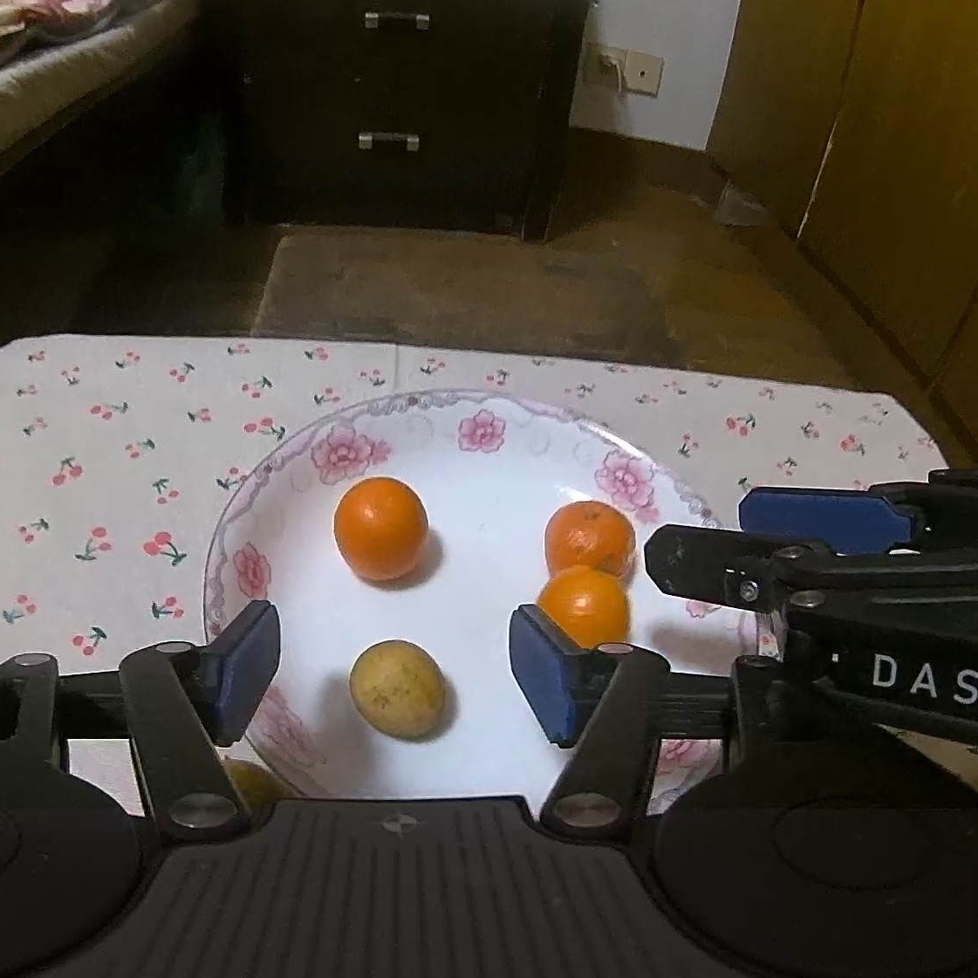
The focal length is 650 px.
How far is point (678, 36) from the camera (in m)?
1.06
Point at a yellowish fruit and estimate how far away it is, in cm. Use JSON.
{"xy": [399, 688], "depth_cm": 18.0}
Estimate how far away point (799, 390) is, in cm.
33.6
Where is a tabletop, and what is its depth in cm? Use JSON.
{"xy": [52, 492], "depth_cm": 25.4}
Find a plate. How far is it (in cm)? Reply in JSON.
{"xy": [489, 440], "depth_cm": 26.7}
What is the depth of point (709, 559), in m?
0.15
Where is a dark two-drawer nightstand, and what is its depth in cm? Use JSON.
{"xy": [401, 82], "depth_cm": 84.2}
